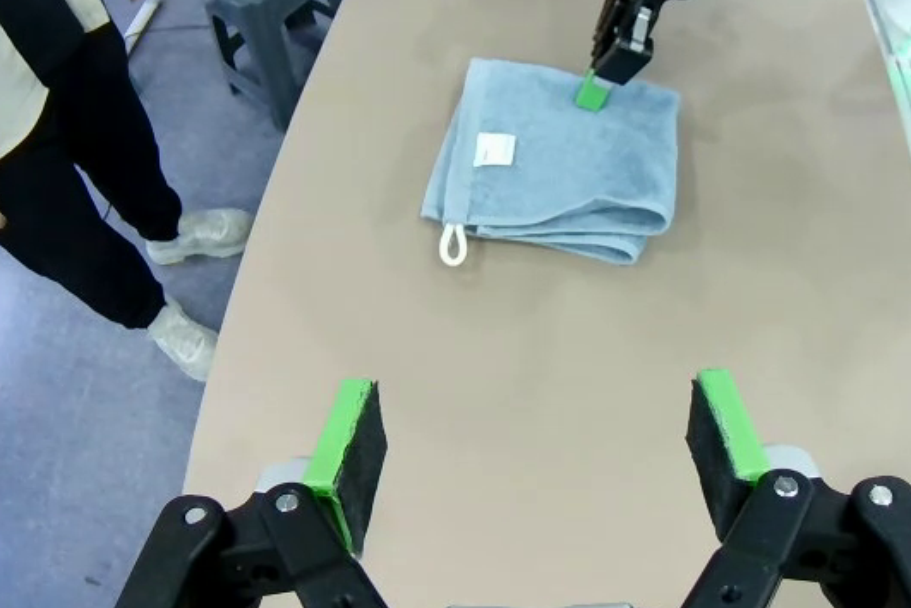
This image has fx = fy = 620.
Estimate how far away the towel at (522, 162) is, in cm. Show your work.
Actual size ~ 19.4 cm
Opposite edges: (438, 159), (675, 170)
Apparent size = sqrt((675 - 438)**2 + (170 - 159)**2) = 237 px
Distance = focal length * actual size / apparent size = 620 * 19.4 / 237 = 50.8 cm
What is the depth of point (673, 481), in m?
0.402
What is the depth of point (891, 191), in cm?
52.4
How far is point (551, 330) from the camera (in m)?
0.451
